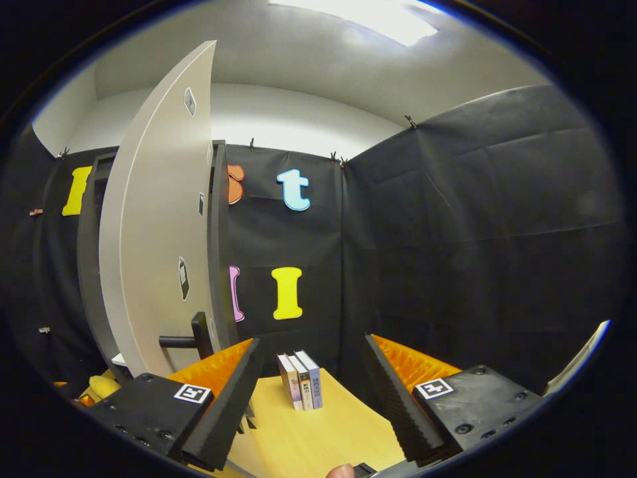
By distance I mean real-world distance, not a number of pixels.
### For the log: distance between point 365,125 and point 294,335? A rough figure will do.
About 202 centimetres, straight-line.

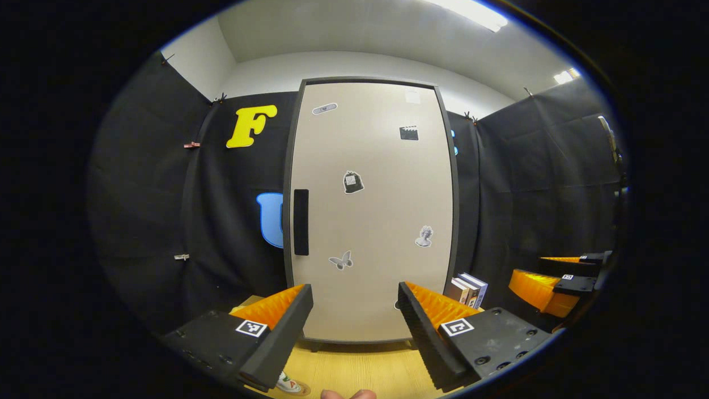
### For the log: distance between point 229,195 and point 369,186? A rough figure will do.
About 78 centimetres, straight-line.

